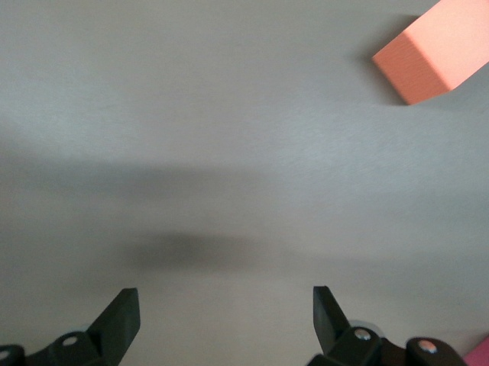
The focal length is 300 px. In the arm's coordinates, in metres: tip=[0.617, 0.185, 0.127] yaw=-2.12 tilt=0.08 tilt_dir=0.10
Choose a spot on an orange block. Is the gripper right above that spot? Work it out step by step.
Orange block: pixel (435, 53)
Going straight down, the gripper lands at: (240, 236)
Error right in the picture ≈ 0.154 m
Error up in the picture ≈ 0.154 m
Picture right, in the arm's axes = (cos(yaw), sin(yaw)) = (cos(-2.12), sin(-2.12)) = (-0.522, -0.853)
Picture up, in the arm's axes = (-sin(yaw), cos(yaw)) = (0.853, -0.522)
Move = error right × picture right + error up × picture up = 0.154 × (-0.522, -0.853) + 0.154 × (0.853, -0.522) = (0.051, -0.212) m
Target = tip + move = (0.617, 0.185) + (0.051, -0.212) = (0.668, -0.027) m
Distance to move = √(0.051² + (-0.212)²) = 0.218 m
Lined up (within 0.02 m)? 0.218 ≥ 0.02, so no
